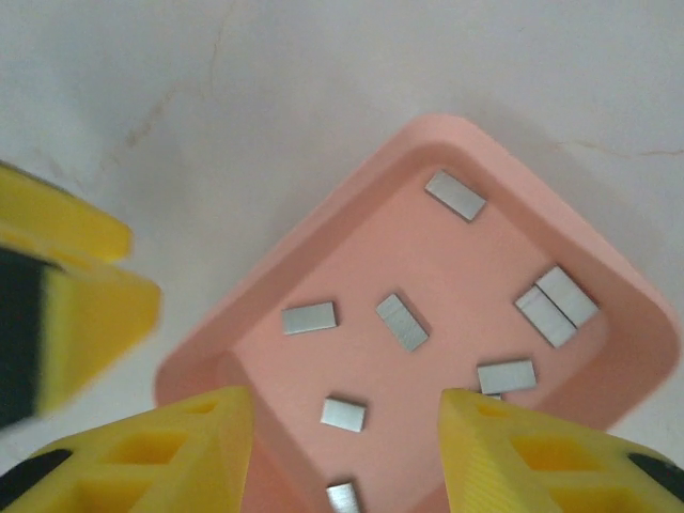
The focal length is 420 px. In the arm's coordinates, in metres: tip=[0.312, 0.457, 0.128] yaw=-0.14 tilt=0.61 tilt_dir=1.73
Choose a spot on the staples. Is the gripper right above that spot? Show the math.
Staples: at (402, 321)
Where the gripper would land: (390, 352)
Error right in the picture ≈ 0.006 m
Error up in the picture ≈ 0.015 m
Picture right, in the arm's axes = (cos(yaw), sin(yaw)) = (cos(-0.14), sin(-0.14)) = (0.990, -0.140)
Picture up, in the arm's axes = (-sin(yaw), cos(yaw)) = (0.140, 0.990)
Move = error right × picture right + error up × picture up = 0.006 × (0.990, -0.140) + 0.015 × (0.140, 0.990) = (0.008, 0.014) m
Target = tip + move = (0.312, 0.457) + (0.008, 0.014) = (0.320, 0.471) m
Length of the move = √(0.008² + 0.014²) = 0.016 m
Lined up (within 0.02 m)? 0.016 < 0.02, so yes
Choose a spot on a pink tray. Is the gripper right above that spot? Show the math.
Pink tray: at (320, 219)
Where the gripper would land: (390, 352)
Error right in the picture ≈ -0.026 m
Error up in the picture ≈ 0.059 m
Picture right, in the arm's axes = (cos(yaw), sin(yaw)) = (cos(-0.14), sin(-0.14)) = (0.990, -0.140)
Picture up, in the arm's axes = (-sin(yaw), cos(yaw)) = (0.140, 0.990)
Move = error right × picture right + error up × picture up = -0.026 × (0.990, -0.140) + 0.059 × (0.140, 0.990) = (-0.017, 0.062) m
Target = tip + move = (0.312, 0.457) + (-0.017, 0.062) = (0.295, 0.519) m
Length of the move = √((-0.017)² + 0.062²) = 0.064 m
Lined up (within 0.02 m)? 0.064 ≥ 0.02, so no
